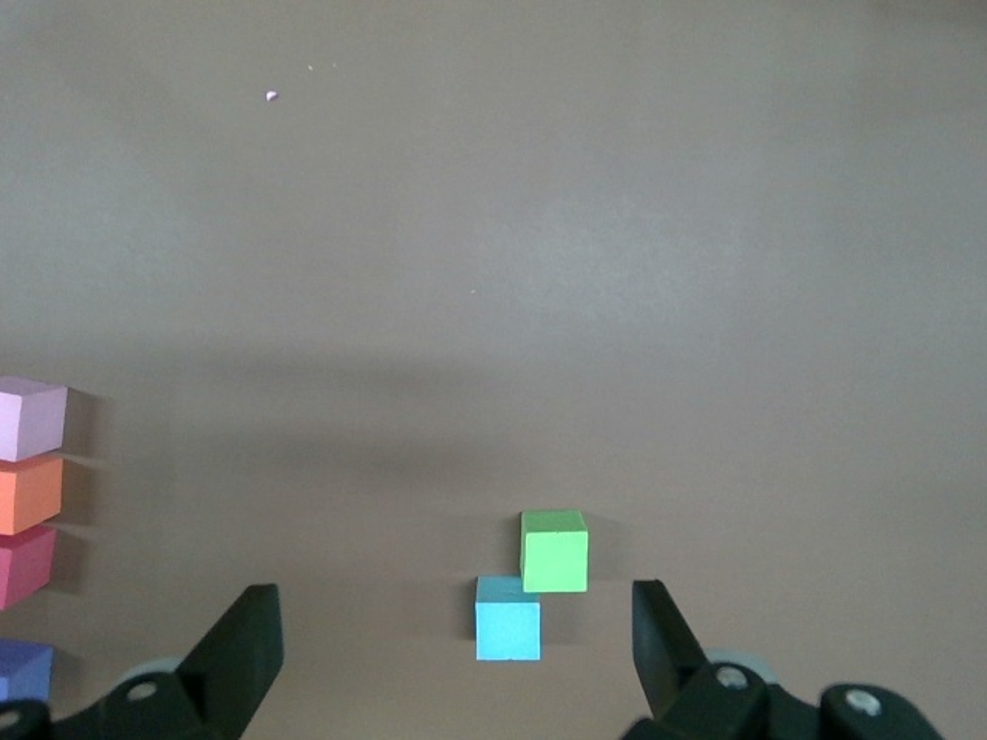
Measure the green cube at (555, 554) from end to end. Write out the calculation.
Physical size ≈ 7.7 cm
Opposite edges: (555, 511), (555, 591)
Size in pixels = 591 − 511 = 80 px
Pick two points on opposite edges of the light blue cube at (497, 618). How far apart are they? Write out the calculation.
Physical size ≈ 6.0 cm
Opposite edges: (475, 618), (538, 618)
Size in pixels = 538 − 475 = 63 px
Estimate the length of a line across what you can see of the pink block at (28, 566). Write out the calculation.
Physical size ≈ 6.4 cm
Opposite edges: (28, 529), (28, 594)
Size in pixels = 594 − 529 = 65 px
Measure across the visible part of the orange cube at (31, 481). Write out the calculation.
Physical size ≈ 6.6 cm
Opposite edges: (31, 458), (31, 526)
Size in pixels = 526 − 458 = 68 px
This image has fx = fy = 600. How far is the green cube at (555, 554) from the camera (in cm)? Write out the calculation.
Depth = focal length × physical size / size in pixels = 600 × 7.7 / 80 = 57.8 cm
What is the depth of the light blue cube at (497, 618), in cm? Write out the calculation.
Depth = focal length × physical size / size in pixels = 600 × 6.0 / 63 = 57.1 cm
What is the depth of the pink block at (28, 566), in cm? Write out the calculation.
Depth = focal length × physical size / size in pixels = 600 × 6.4 / 65 = 59.1 cm
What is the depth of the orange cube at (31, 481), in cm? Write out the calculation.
Depth = focal length × physical size / size in pixels = 600 × 6.6 / 68 = 58.2 cm
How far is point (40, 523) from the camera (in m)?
0.609
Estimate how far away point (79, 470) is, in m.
0.605
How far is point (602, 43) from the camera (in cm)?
56.3
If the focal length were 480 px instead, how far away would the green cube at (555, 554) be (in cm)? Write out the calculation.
Depth = focal length × physical size / size in pixels = 480 × 7.7 / 80 = 46.2 cm
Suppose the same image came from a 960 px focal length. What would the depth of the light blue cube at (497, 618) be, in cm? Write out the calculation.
Depth = focal length × physical size / size in pixels = 960 × 6.0 / 63 = 91.4 cm
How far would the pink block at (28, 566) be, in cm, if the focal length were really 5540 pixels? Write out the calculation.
Depth = focal length × physical size / size in pixels = 5540 × 6.4 / 65 = 545.5 cm
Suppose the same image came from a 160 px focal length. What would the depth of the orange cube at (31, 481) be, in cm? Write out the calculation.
Depth = focal length × physical size / size in pixels = 160 × 6.6 / 68 = 15.5 cm
